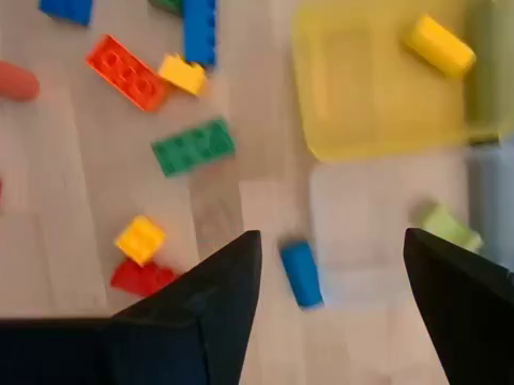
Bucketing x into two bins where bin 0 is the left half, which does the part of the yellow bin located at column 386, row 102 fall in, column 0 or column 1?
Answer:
column 1
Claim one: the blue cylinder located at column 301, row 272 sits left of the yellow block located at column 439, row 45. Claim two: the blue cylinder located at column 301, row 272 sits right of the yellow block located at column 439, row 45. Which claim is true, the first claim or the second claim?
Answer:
the first claim
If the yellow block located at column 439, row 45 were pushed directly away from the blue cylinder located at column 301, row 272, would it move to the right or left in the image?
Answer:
right
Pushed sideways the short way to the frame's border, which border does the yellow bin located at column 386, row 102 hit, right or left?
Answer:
right
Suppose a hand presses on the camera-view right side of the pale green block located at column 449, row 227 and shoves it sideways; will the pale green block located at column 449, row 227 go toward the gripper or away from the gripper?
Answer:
toward the gripper
